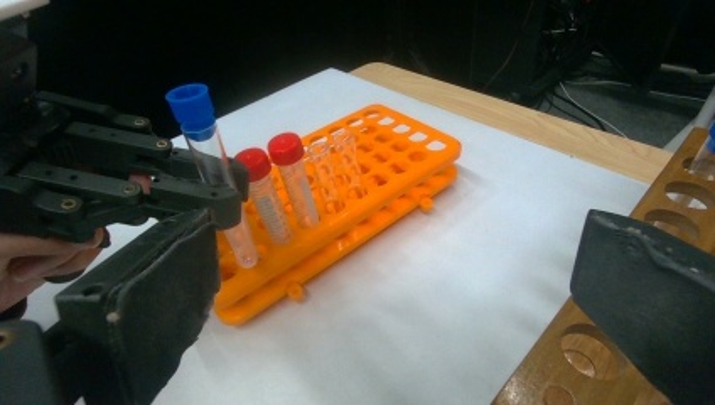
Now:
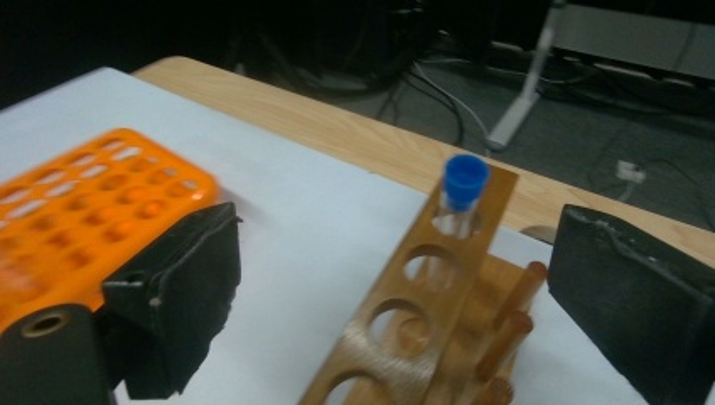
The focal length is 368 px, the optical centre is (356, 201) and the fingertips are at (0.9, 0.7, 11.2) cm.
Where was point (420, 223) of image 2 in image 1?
[672, 169]
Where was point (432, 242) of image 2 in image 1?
[688, 180]
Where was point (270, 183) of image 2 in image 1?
[483, 157]
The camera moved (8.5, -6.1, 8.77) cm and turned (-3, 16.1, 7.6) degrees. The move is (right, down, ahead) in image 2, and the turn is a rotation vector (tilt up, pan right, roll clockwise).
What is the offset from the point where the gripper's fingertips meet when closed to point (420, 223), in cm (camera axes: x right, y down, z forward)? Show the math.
Match in image 1: (672, 169)
Lens distortion: small
Without the rotation = (672, 169) rotated by (3, -16.1, -7.6) degrees = (519, 127)
Shift in x = 519 − 420 = 99 px
Pixels from centre = 519 − 356 = 163 px
Depth = (focal length × move right − pixels from centre × move ahead) / shift = (368 × 8.5 − 163 × 8.77) / 99 = (3128 − 1429.51) / 99 = 1698.49 / 99 = 17.2 cm
Right of the camera = (x − centre x) × depth / focal length = (420 − 356) × 17.2 / 368 = 3.0 cm
Down from the camera = (y − centre y) × depth / focal length = (223 − 201) × 17.2 / 368 = 1.0 cm
Offset = (right, down, depth) − fingertips = (3.0, 1.0, 17.2) − (0.9, 0.7, 11.2) = (2.1, 0.3, 6.0) cm
Would the fingertips close on that exact spot? no
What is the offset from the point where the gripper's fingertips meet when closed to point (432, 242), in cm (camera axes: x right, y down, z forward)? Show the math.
Match in image 1: (688, 180)
Lens distortion: small
Without the rotation = (688, 180) rotated by (3, -16.1, -7.6) degrees = (531, 136)
Shift in y = 136 − 242 = -106 px
Pixels from centre = 136 − 201 = -65 px
Depth = (focal length × move down − pixels from centre × move ahead) / shift = (368 × (-6.1) − (-65) × 8.77) / (-106) = (-2244.8 − (-570.05)) / (-106) = -1674.75 / (-106) = 15.8 cm
Right of the camera = (x − centre x) × depth / focal length = (432 − 356) × 15.8 / 368 = 3.3 cm
Down from the camera = (y − centre y) × depth / focal length = (242 − 201) × 15.8 / 368 = 1.8 cm
Offset = (right, down, depth) − fingertips = (3.3, 1.8, 15.8) − (0.9, 0.7, 11.2) = (2.4, 1.1, 4.6) cm
Would the fingertips close on that exact spot? no
